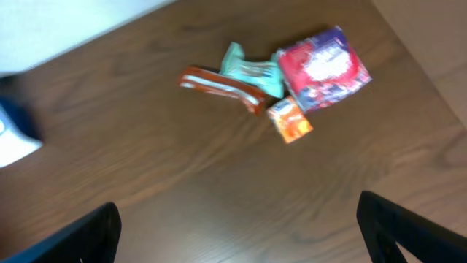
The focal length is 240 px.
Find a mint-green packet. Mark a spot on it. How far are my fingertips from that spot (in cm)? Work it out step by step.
Where the fingertips would meet: at (230, 217), depth ≈ 9.5 cm
Mint-green packet: at (258, 73), depth ≈ 43.8 cm
Forward = object depth - fingertip depth = 43.8 - 9.5 = 34.3 cm
Right of the fingertips ≈ 5.1 cm
Down from the fingertips ≈ -14.0 cm
Total distance = sqrt(forward^2 + right^2 + down^2) = sqrt(34.3^2 + 5.1^2 + (-14.0)^2) = 37.4 cm
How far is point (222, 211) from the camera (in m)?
0.433
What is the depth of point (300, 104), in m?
0.429
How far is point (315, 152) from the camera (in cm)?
45.0
